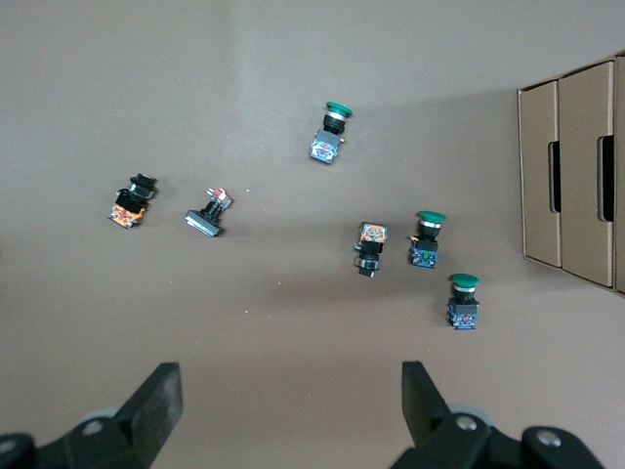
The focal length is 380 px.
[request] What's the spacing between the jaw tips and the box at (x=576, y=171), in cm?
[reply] 43.1 centimetres.
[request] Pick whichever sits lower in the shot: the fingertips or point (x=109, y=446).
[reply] Point (x=109, y=446).
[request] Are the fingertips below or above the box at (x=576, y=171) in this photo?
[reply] Below.
